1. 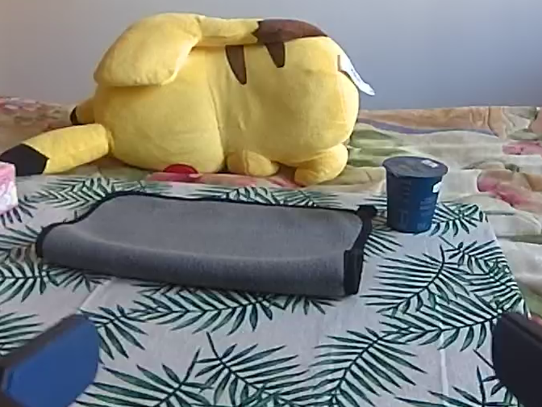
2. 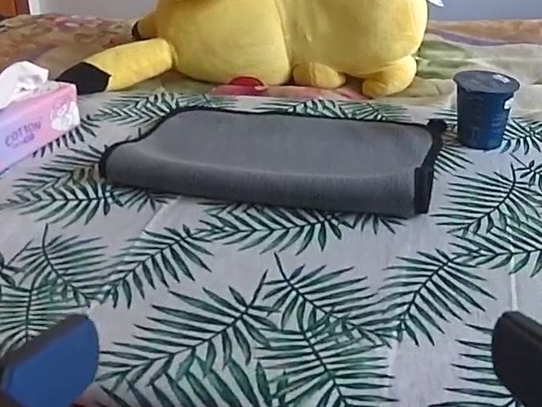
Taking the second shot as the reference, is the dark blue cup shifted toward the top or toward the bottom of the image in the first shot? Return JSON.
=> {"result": "toward the bottom"}
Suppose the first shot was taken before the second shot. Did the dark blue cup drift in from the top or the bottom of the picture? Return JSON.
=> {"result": "the bottom"}
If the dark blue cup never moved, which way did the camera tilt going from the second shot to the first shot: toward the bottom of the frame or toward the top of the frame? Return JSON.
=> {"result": "toward the top of the frame"}
